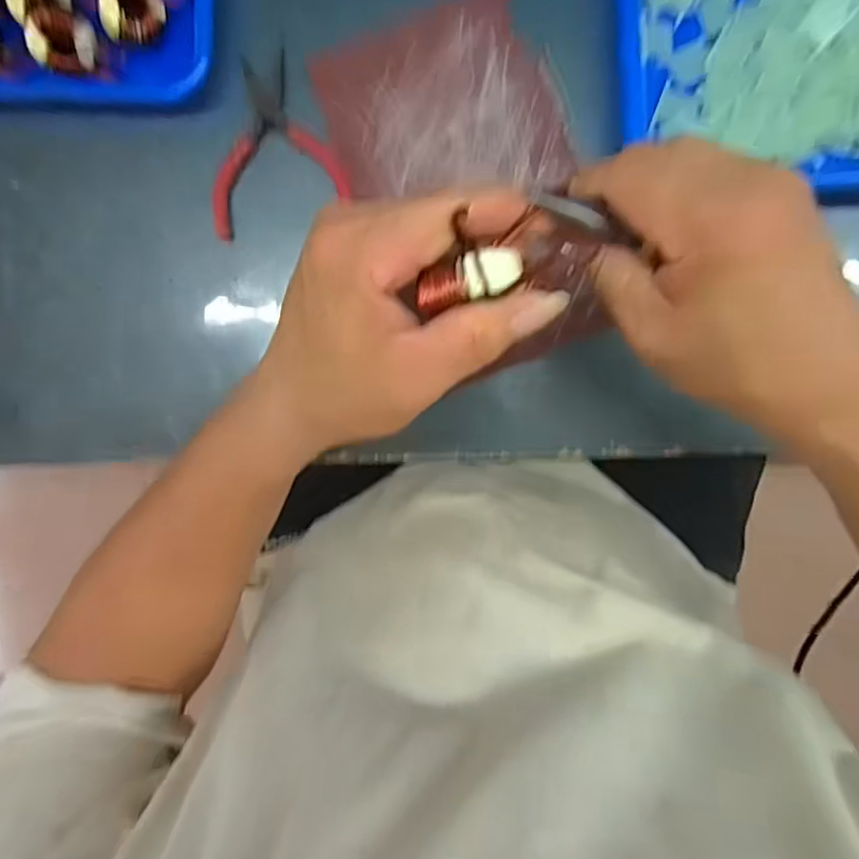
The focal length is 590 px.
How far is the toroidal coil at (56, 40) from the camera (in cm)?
36.8
